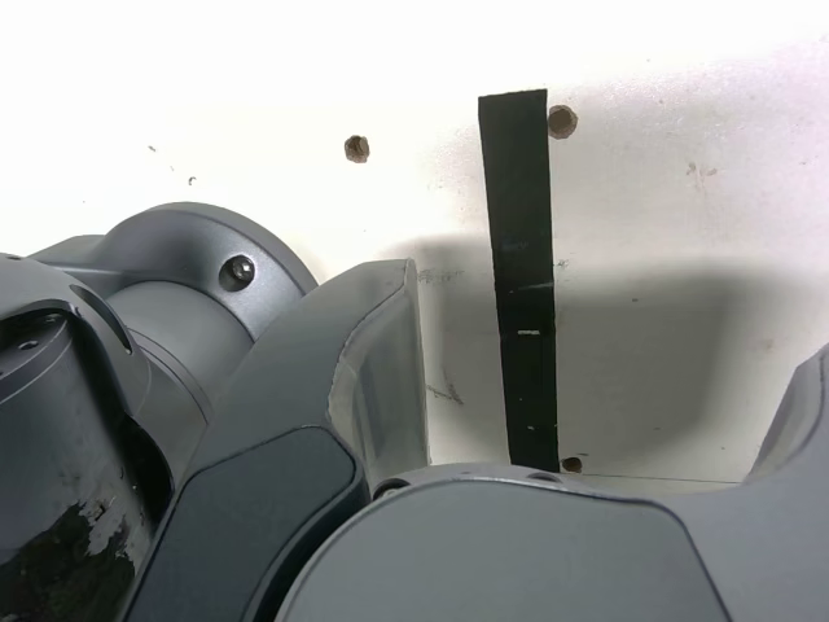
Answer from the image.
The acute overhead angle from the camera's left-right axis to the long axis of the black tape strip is 81 deg.
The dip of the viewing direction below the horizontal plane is 59 deg.
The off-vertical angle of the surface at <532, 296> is 90 deg.
